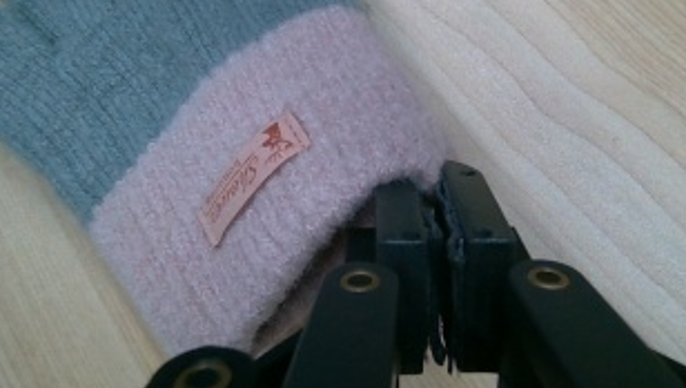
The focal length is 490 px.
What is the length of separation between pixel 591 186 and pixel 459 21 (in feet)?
0.229

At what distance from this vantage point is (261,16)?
16.0 cm

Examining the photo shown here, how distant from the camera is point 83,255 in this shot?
6.34 inches

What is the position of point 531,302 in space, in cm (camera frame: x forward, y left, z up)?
(6.4, -2.5, -1.5)

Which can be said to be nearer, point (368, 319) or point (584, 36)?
point (368, 319)

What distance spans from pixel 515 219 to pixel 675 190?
50mm

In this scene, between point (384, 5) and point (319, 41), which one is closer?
point (319, 41)

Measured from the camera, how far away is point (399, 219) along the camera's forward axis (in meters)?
0.083

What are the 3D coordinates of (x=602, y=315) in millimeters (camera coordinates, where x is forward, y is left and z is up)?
(60, -33, -16)

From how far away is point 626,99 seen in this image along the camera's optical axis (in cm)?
14.7

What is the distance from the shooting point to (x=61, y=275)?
16.1 centimetres

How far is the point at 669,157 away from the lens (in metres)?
0.141

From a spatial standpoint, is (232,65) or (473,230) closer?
(473,230)

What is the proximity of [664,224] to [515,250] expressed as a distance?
92 millimetres

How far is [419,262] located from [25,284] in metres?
0.141

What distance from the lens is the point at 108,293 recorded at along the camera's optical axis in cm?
15.7

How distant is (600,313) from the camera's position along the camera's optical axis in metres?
0.061

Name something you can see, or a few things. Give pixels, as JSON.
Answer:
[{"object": "pink cuff", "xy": [259, 177]}]
